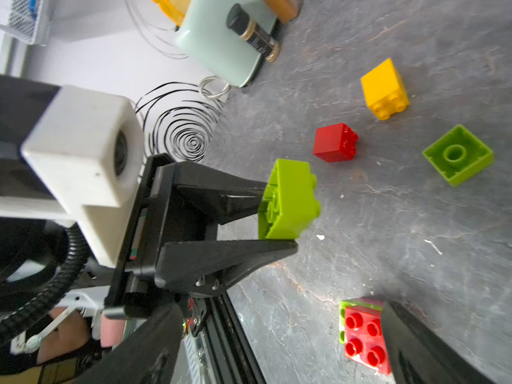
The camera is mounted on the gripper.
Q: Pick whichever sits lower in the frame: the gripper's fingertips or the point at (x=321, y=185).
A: the gripper's fingertips
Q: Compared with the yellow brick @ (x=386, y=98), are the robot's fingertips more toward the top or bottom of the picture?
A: bottom
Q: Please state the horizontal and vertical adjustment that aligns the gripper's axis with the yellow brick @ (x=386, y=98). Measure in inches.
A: right 4.1, up 2.7
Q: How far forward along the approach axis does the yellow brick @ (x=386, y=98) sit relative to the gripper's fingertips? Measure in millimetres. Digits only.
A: 169
